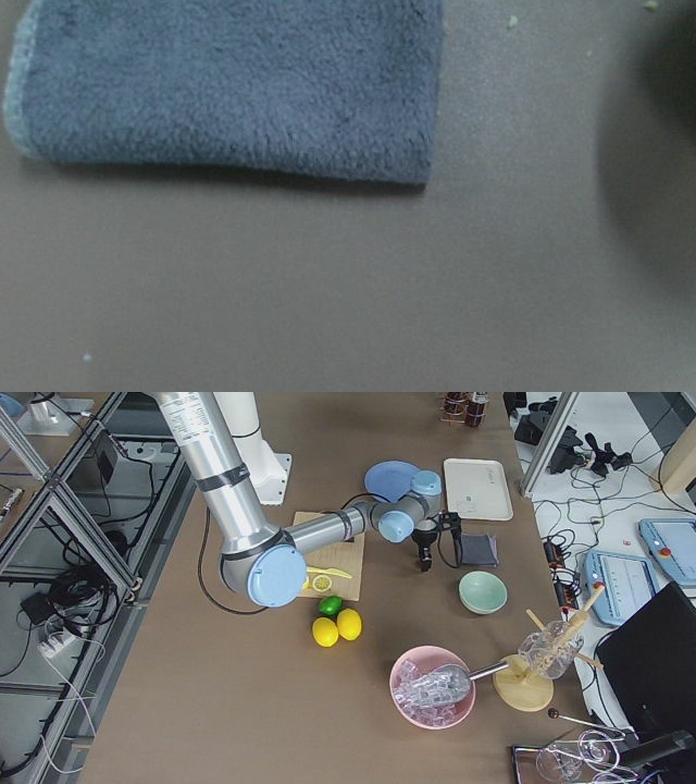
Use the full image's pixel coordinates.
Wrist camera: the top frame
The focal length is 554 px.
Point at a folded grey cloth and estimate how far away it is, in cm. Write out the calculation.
Location: (228, 72)
Opposite edges: (12, 58), (438, 84)
Apparent span = √((438 − 12)² + (84 − 58)²) = 427 px
Physical span ≈ 12.2 cm
Distance = focal length × physical span ÷ apparent span = 554 × 12.2 ÷ 427 = 15.8 cm
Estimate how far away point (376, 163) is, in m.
0.16
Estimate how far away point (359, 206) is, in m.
0.17
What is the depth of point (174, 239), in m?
0.17
